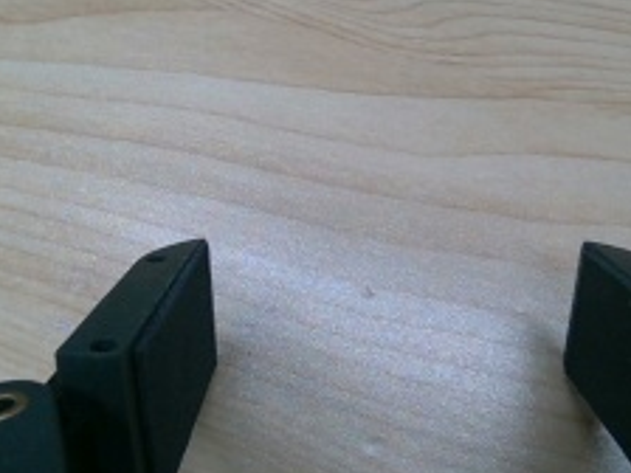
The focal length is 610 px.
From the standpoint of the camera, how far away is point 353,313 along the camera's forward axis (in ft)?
0.36

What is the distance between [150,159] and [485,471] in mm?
89

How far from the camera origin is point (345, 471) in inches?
3.79

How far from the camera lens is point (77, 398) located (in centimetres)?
6.6

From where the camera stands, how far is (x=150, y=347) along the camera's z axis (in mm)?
68

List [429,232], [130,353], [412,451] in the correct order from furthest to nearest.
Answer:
[429,232]
[412,451]
[130,353]

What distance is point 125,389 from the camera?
2.54 inches

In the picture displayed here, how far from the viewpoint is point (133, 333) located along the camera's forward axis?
6.8 cm

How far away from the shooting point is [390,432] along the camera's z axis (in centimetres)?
9.9

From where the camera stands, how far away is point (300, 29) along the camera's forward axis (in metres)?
0.15

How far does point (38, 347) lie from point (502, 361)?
82 mm

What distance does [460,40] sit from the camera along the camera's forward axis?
0.15 metres

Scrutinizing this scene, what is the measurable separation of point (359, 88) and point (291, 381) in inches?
2.70

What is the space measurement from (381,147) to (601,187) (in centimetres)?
4.6

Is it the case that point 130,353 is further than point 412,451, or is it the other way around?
point 412,451

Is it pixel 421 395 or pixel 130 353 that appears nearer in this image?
pixel 130 353

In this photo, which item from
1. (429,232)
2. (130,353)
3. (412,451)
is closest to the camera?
(130,353)

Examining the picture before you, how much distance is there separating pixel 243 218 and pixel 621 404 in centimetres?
7.4

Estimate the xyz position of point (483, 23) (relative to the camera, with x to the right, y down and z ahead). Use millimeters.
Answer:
(41, -51, 149)

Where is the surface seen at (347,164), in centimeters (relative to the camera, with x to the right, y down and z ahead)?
(0.7, -1.5, 12.8)

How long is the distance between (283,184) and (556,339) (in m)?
0.06

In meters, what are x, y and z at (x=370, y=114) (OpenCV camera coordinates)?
(0.012, -0.027, 0.135)

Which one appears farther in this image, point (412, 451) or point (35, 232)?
point (35, 232)
